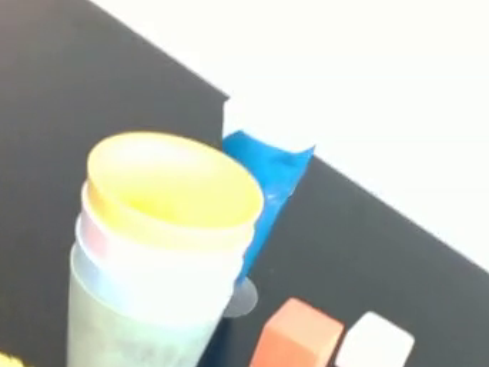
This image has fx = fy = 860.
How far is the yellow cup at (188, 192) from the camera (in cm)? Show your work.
Real size ≈ 7.4 cm
Edge pixels: (89, 183), (262, 199)
Apparent size = √((262 − 89)² + (199 − 183)²) = 174 px
Distance = focal length × real size ÷ apparent size = 860 × 7.4 ÷ 174 = 36.6 cm
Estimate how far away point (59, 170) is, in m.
0.553
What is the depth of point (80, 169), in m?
0.562
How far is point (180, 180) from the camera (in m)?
0.390
